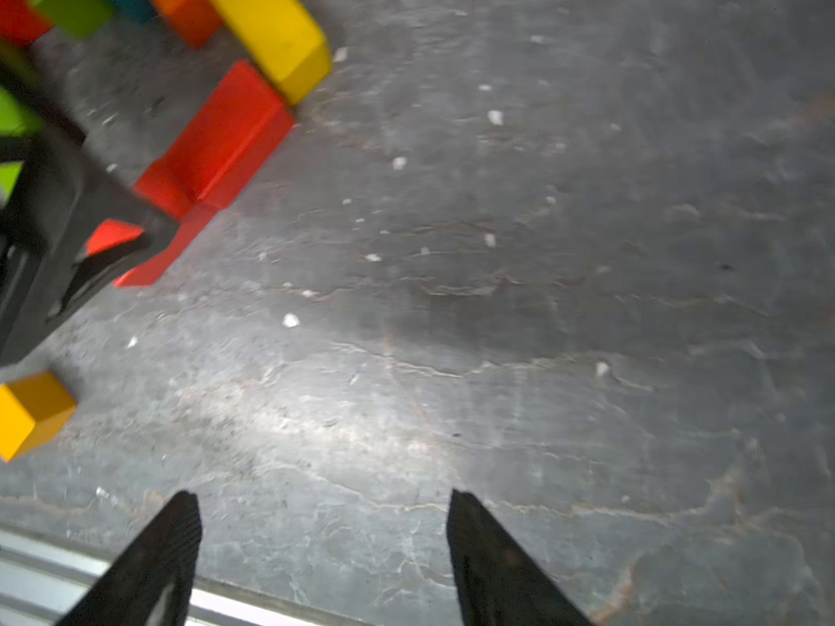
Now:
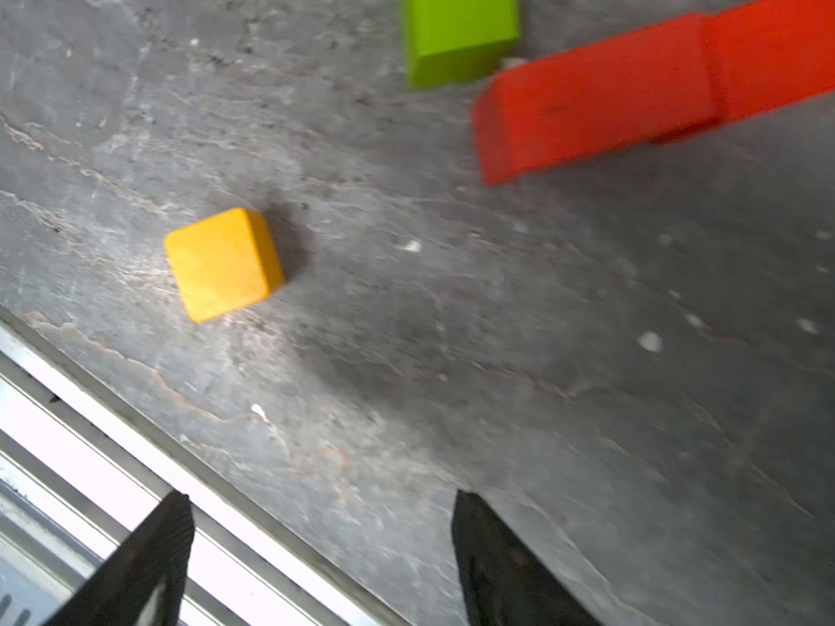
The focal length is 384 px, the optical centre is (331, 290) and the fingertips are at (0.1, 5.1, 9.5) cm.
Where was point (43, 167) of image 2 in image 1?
out of view
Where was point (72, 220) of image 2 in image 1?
out of view
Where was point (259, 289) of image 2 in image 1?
[28, 423]
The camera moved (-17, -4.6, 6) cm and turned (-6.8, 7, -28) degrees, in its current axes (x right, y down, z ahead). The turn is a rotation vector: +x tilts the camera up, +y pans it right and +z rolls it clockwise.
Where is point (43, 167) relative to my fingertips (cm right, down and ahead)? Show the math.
Match in image 1: out of view, so can't triangulate
Depth ≈ 16.0 cm
Right of the camera ≈ -12.0 cm
Down from the camera ≈ -4.8 cm
From the fingertips = (right, down, depth) - fingertips = (-12.0, -4.8, 16.0) - (0.1, 5.1, 9.5) = (-12.1, -9.9, 6.5) cm
Between the fingers? no
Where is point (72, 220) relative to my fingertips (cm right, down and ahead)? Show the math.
Match in image 1: out of view, so can't triangulate
Depth ≈ 16.2 cm
Right of the camera ≈ -10.9 cm
Down from the camera ≈ -2.8 cm
From the fingertips = (right, down, depth) - fingertips = (-10.9, -2.8, 16.2) - (0.1, 5.1, 9.5) = (-11.0, -7.9, 6.7) cm
Between the fingers? no
